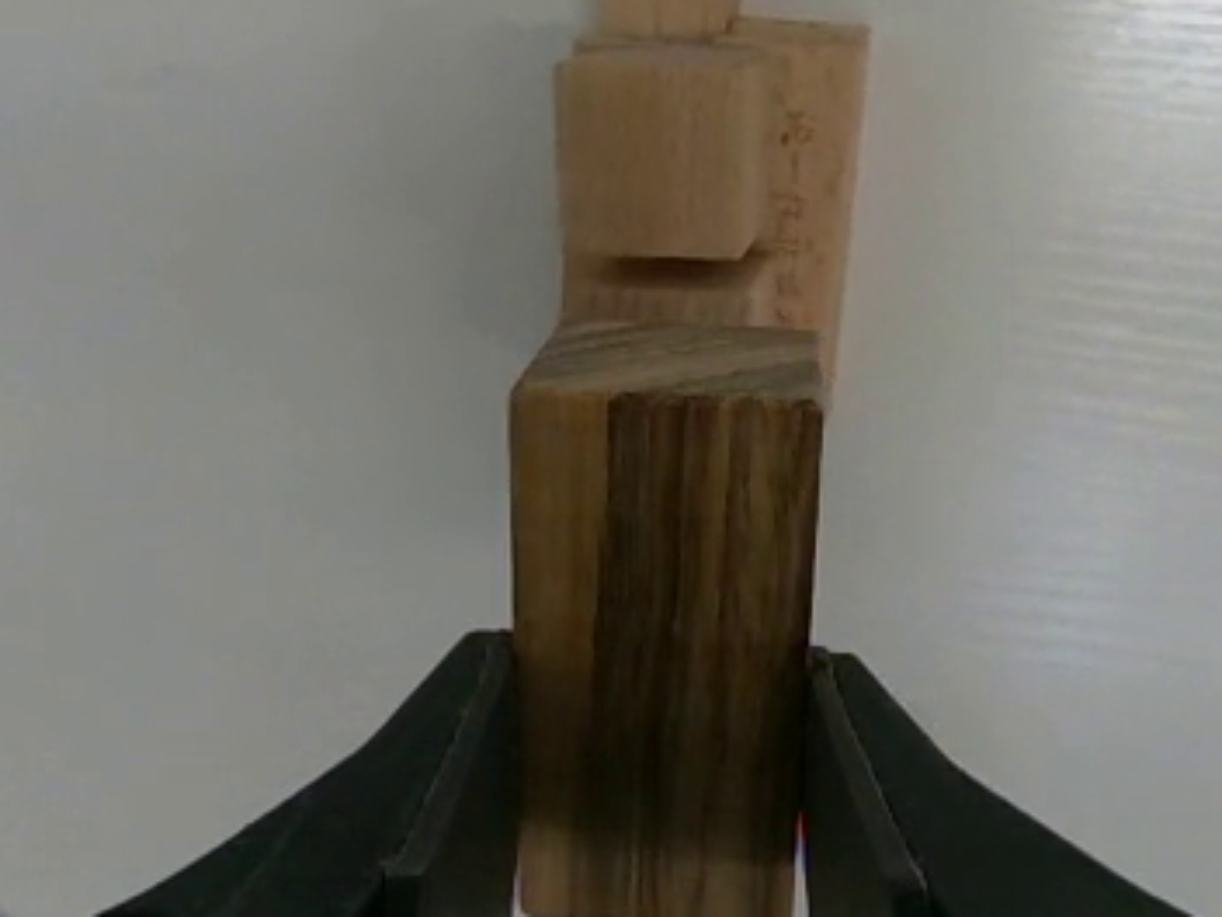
Quick one: is the small wooden cube near (661,123) under 2 in wide? True or false? -> True.
depth of the small wooden cube near (661,123) -> The small wooden cube near (661,123) sits 8.5 in from the camera.
